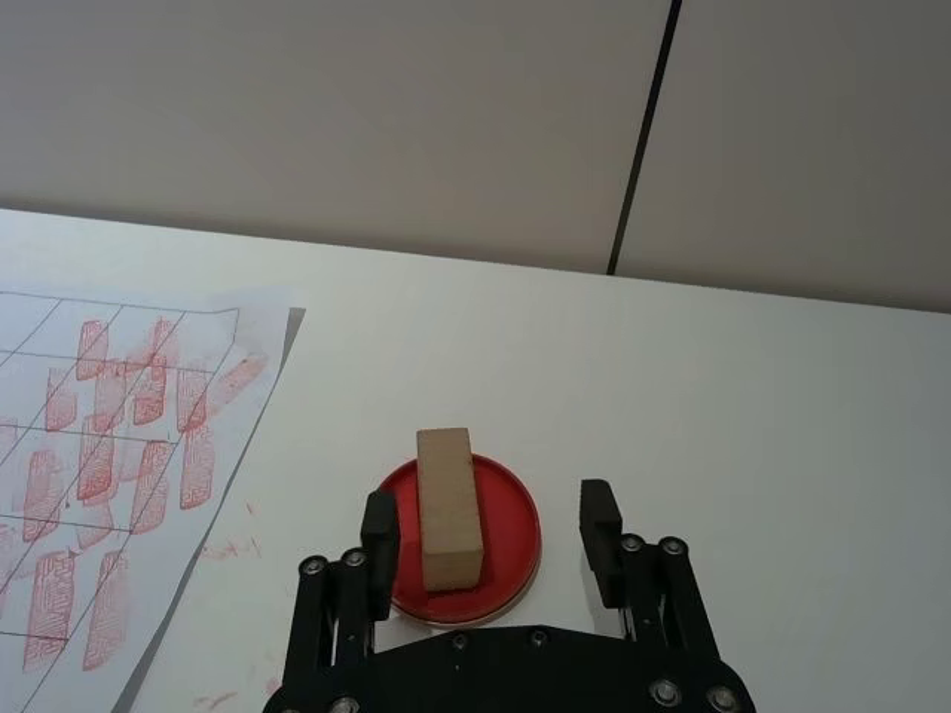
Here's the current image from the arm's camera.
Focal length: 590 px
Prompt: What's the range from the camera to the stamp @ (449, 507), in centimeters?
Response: Roughly 19.9 centimeters

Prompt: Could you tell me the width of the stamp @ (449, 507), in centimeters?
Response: Roughly 2.0 centimeters

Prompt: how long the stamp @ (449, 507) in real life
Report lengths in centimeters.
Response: Roughly 5.7 centimeters

